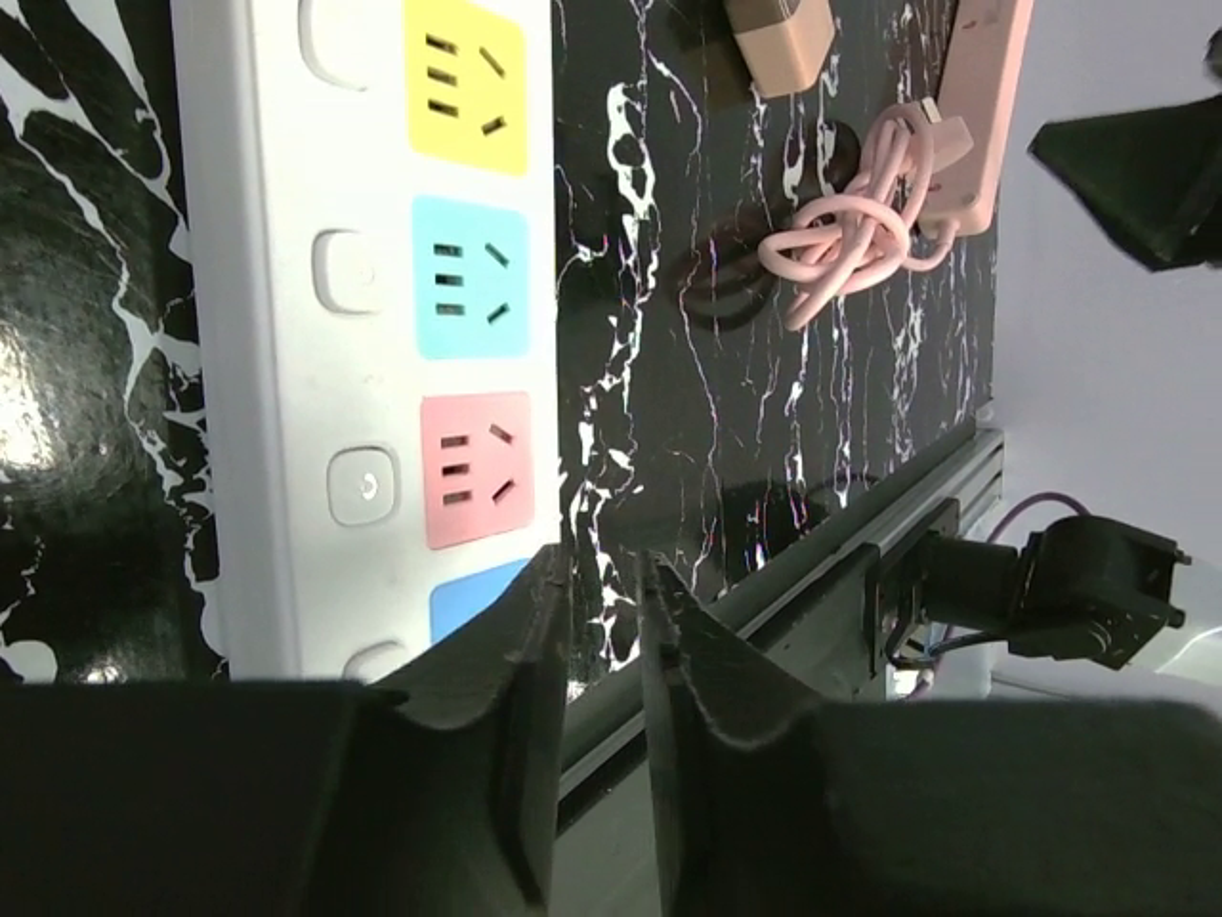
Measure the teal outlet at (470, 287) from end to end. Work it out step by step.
True span ≈ 3.3 cm
Edges: (469, 206), (472, 359)
Apparent span = √((472 - 469)² + (359 - 206)²) = 153 px
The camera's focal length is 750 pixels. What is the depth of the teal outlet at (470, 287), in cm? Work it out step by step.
Distance from the camera = focal length · true span / apparent span = 750 · 3.3 / 153 = 16.2 cm
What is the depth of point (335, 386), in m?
0.14
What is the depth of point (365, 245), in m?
0.14
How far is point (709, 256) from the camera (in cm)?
29.9
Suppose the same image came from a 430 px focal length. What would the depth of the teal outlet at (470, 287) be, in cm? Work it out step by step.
Distance from the camera = focal length · true span / apparent span = 430 · 3.3 / 153 = 9.3 cm
